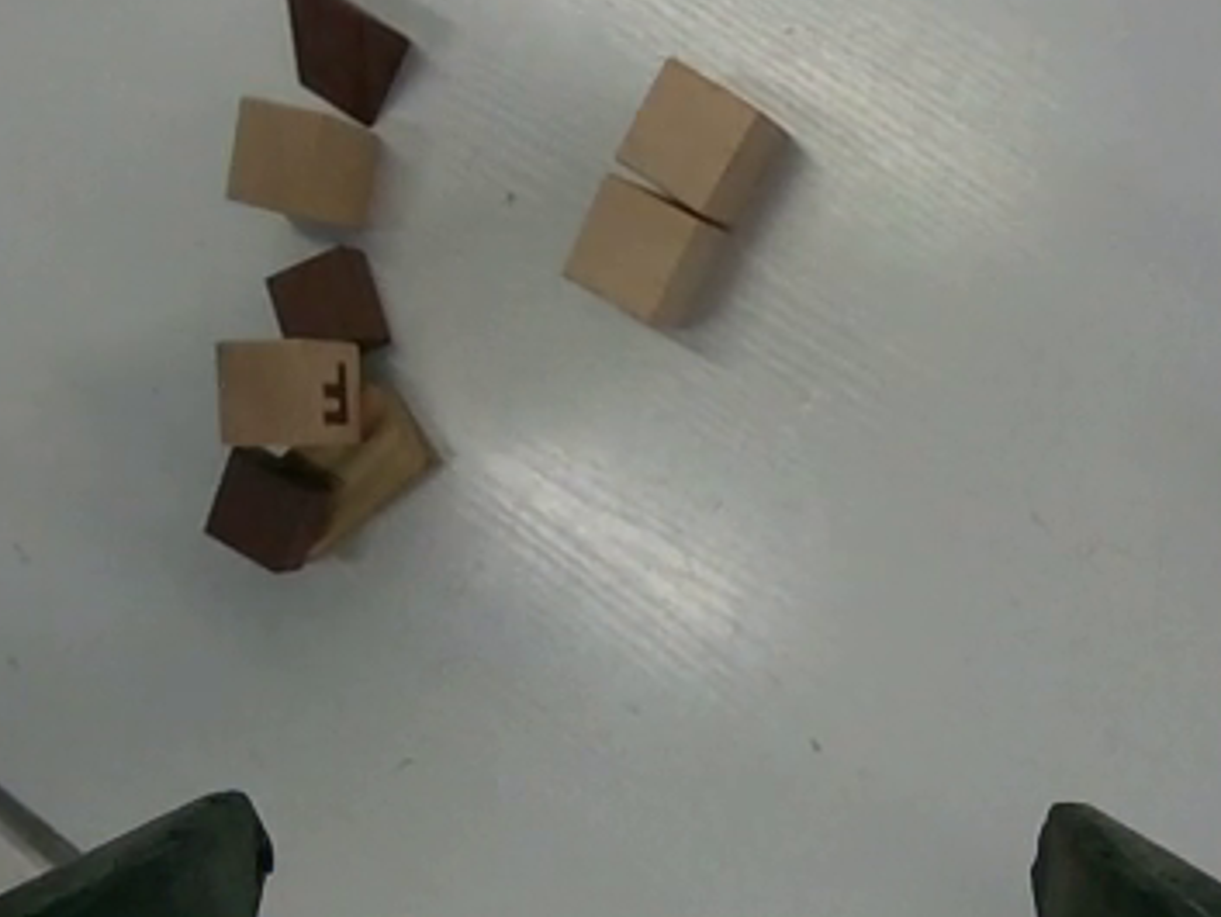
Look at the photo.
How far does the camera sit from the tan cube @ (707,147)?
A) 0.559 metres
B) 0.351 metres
B
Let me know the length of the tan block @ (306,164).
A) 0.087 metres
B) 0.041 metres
B
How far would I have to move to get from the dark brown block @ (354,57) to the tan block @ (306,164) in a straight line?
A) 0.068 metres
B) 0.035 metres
B
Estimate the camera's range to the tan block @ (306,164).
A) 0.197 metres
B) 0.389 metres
B
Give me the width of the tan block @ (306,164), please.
0.029 metres
